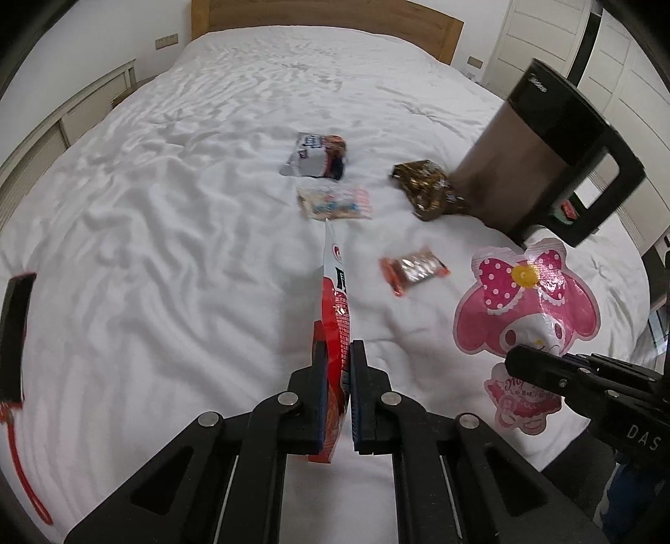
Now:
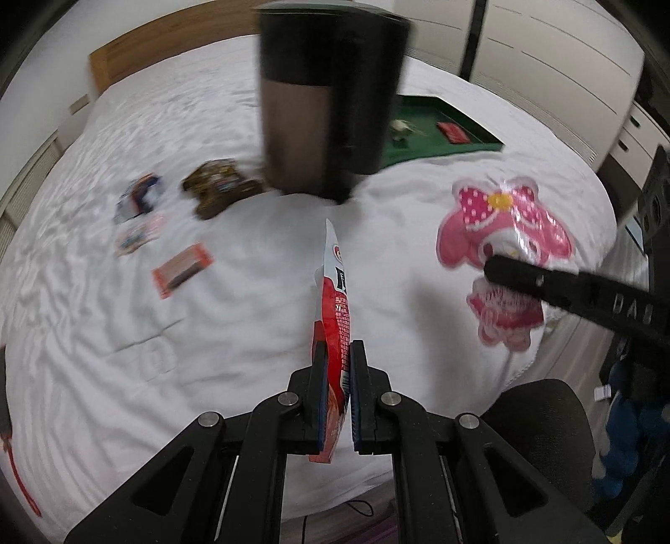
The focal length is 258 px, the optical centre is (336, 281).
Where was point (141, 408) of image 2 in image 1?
hidden
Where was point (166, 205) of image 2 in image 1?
[367, 183]
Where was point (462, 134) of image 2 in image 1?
[572, 210]
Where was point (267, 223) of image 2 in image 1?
hidden
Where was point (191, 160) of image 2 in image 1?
[382, 145]
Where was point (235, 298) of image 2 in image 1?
hidden
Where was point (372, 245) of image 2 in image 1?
hidden
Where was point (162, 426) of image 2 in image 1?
hidden
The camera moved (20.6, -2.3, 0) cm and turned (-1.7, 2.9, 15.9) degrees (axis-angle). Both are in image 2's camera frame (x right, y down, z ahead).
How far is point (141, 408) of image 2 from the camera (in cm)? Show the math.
Same point in image 1: hidden, so can't triangulate
Depth by eye ≈ 15.0 cm
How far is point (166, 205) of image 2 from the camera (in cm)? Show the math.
Same point in image 1: (367, 183)
Lens distortion: too large to triangulate
Depth by eye ≈ 26.6 cm
